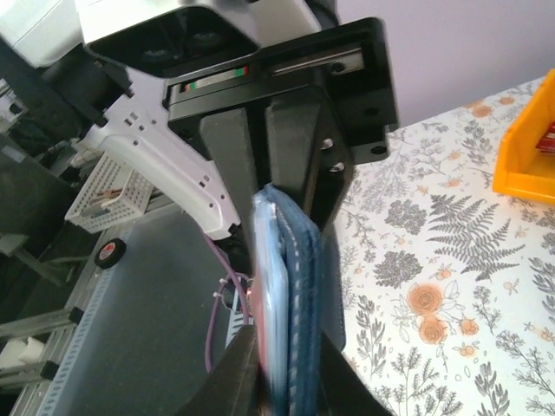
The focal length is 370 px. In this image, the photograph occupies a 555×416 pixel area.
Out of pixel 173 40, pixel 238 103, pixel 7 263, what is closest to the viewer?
pixel 173 40

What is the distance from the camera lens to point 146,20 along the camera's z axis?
10.8 centimetres

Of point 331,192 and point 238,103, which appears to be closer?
point 238,103

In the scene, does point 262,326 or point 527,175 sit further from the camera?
point 527,175

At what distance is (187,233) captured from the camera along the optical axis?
77.7cm

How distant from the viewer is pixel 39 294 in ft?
7.777

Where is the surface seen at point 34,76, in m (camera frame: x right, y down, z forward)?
(-0.225, -0.121, 0.343)

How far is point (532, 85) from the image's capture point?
594mm

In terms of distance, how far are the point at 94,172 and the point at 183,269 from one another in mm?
521

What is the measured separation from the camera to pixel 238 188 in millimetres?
146

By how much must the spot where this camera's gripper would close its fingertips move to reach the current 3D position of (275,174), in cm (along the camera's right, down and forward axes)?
(-0.3, -4.7, 4.5)

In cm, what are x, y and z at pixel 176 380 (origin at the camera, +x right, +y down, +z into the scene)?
(-14.8, 25.2, 54.1)

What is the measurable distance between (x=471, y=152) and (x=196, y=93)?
20.65 inches

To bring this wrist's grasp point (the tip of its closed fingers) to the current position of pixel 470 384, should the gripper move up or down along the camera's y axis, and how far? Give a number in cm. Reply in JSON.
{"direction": "down", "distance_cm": 14.3}

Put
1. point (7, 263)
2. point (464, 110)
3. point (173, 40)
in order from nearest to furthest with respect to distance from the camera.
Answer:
point (173, 40), point (464, 110), point (7, 263)

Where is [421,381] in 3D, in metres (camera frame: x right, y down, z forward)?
(0.153, 0.185, 0.391)

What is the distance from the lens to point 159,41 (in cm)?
12.5

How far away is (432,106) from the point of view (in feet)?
2.259

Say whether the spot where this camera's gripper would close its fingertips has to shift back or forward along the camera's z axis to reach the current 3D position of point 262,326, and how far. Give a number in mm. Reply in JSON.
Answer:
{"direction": "back", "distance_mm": 28}

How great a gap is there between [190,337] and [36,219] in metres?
1.714

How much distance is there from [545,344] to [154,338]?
54.2 centimetres

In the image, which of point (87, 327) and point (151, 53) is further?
point (87, 327)

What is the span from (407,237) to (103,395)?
53.4 cm

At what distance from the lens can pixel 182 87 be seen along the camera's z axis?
0.164 meters

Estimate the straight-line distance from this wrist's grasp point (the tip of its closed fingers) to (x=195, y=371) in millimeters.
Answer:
500

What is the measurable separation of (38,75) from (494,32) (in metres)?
0.641

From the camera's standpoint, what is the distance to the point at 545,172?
0.478 meters
